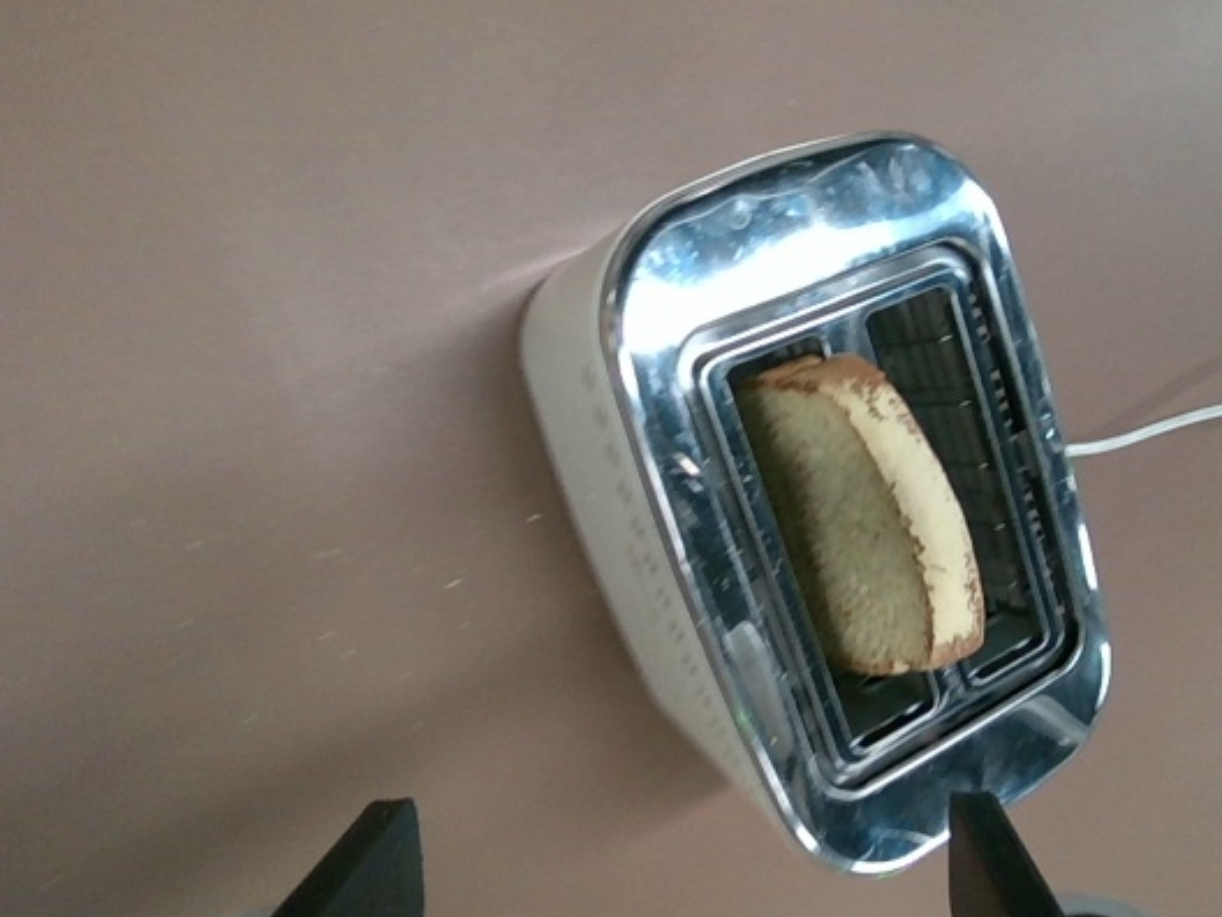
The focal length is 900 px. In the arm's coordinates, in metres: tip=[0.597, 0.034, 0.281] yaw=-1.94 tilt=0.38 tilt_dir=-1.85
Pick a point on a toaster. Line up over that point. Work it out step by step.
Toaster: pixel (862, 244)
Going straight down, the gripper lands at: (497, 567)
Error right in the image ≈ 0.097 m
Error up in the image ≈ 0.126 m
Image right, in the arm's axes = (cos(yaw), sin(yaw)) = (cos(-1.94), sin(-1.94)) = (-0.361, -0.933)
Image up, in the arm's axes = (-sin(yaw), cos(yaw)) = (0.933, -0.361)
Move = error right · image right + error up · image up = 0.097 · (-0.361, -0.933) + 0.126 · (0.933, -0.361) = (0.083, -0.136) m
Goal = tip + move = (0.597, 0.034) + (0.083, -0.136) = (0.680, -0.102) m
Distance to move = √(0.083² + (-0.136)²) = 0.159 m
Already lined up (within 0.02 m)? 0.159 ≥ 0.02, so no
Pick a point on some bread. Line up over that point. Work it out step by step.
Bread: pixel (875, 540)
Going straight down, the gripper lands at: (497, 567)
Error right in the image ≈ 0.087 m
Error up in the image ≈ 0.034 m
Image right, in the arm's axes = (cos(yaw), sin(yaw)) = (cos(-1.94), sin(-1.94)) = (-0.361, -0.933)
Image up, in the arm's axes = (-sin(yaw), cos(yaw)) = (0.933, -0.361)
Move = error right · image right + error up · image up = 0.087 · (-0.361, -0.933) + 0.034 · (0.933, -0.361) = (0.000, -0.093) m
Goal = tip + move = (0.597, 0.034) + (0.000, -0.093) = (0.597, -0.059) m
Distance to move = √(0.000² + (-0.093)²) = 0.093 m
Already lined up (within 0.02 m)? 0.093 ≥ 0.02, so no
